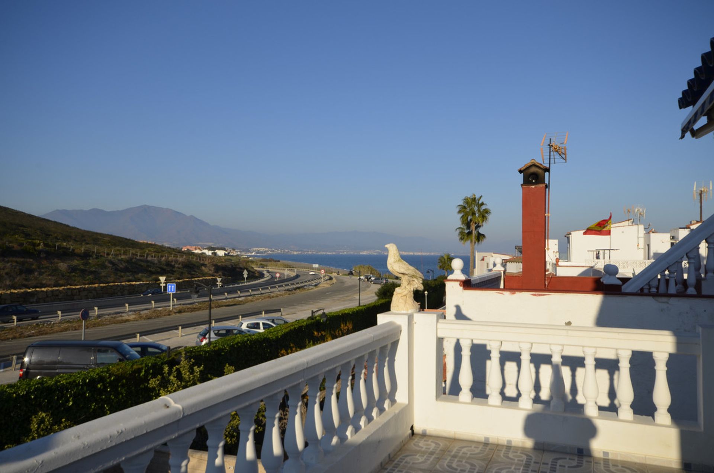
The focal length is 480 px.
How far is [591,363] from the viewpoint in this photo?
4.59m

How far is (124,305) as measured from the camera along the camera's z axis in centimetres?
5012

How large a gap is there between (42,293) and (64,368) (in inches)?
1571

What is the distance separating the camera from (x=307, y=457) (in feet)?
11.3

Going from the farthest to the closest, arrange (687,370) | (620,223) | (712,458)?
(620,223), (687,370), (712,458)

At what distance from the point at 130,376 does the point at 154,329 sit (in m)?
22.4

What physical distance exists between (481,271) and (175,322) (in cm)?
2473

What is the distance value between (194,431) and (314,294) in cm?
6549

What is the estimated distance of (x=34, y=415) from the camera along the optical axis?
1163cm

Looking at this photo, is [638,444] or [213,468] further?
[638,444]

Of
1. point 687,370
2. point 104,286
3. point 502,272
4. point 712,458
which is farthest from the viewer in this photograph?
point 104,286

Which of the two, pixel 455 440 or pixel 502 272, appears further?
pixel 502 272

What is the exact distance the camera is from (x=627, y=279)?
14.2 meters

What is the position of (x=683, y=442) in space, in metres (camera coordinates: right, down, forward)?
(3.01, 1.90, 4.43)

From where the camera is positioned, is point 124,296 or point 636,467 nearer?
point 636,467

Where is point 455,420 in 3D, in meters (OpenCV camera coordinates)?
(1.07, 1.99, 5.22)

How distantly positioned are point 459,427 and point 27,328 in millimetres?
38075

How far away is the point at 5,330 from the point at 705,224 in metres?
39.7

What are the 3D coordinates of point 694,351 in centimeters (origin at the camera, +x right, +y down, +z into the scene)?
(302, 104, 432)

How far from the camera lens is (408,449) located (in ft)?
16.3

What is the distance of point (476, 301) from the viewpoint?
34.3ft

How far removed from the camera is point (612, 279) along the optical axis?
32.7ft

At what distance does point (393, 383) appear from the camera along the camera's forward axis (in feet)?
17.0
